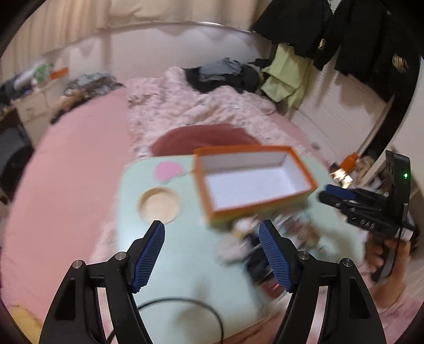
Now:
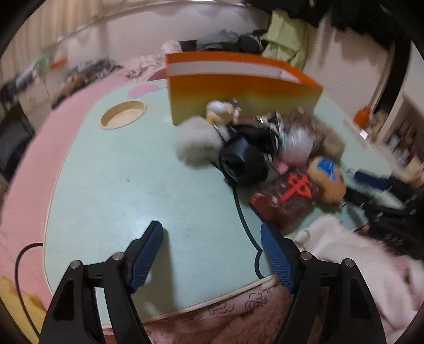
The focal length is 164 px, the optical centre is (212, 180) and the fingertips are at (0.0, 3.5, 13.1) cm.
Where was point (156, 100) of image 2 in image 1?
[185, 191]
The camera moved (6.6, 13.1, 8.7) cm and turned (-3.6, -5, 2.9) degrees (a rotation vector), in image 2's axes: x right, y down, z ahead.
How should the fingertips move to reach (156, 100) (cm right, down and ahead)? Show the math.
Same point in image 1: (185, 191)
Lens distortion: too large to triangulate
Depth by eye: about 22.9 cm
Right of the camera: about -8.8 cm
Down from the camera: about -12.8 cm
From the fingertips = (right, down, depth) - fingertips = (-8.8, -12.8, 22.9) - (0.0, 3.5, 13.1) = (-8.8, -16.3, 9.8) cm
Between the fingers? no
